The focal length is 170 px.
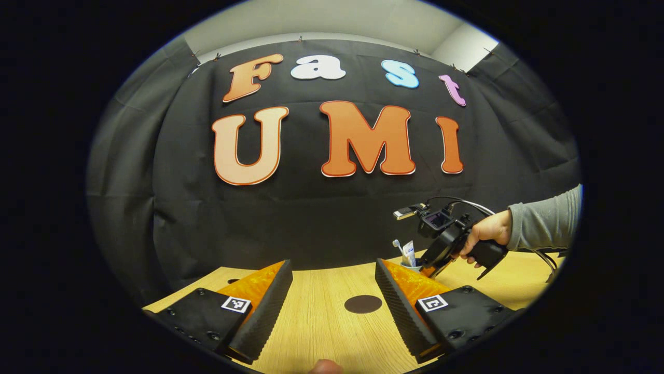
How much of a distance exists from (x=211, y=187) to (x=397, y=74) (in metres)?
1.032

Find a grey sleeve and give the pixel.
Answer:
(544, 226)

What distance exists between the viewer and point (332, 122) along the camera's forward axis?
554mm

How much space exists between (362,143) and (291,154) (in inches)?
9.93

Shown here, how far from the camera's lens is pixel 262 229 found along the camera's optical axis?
21.81 inches

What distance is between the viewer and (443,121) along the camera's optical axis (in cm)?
60.0

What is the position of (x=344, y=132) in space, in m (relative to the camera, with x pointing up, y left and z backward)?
(0.237, -0.049, -0.556)

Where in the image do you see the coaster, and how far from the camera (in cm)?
[363, 304], 35.5 cm

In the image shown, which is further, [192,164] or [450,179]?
[450,179]

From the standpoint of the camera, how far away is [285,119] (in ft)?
1.812

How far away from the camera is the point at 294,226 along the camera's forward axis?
565 millimetres

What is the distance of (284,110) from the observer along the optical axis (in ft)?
1.796

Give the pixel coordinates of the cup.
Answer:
[415, 268]

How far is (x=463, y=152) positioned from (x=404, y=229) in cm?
54.9

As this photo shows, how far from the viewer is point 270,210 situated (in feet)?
1.815

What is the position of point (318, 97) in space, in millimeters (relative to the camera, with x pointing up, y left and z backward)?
(418, 50, -558)

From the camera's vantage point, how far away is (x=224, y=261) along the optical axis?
1.781 feet

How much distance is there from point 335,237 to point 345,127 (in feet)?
1.486
